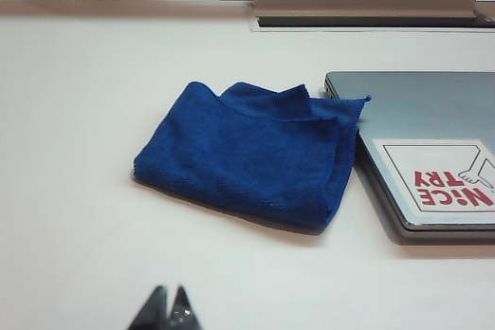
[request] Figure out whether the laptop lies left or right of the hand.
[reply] right
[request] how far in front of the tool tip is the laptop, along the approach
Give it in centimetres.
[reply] 24.9 cm
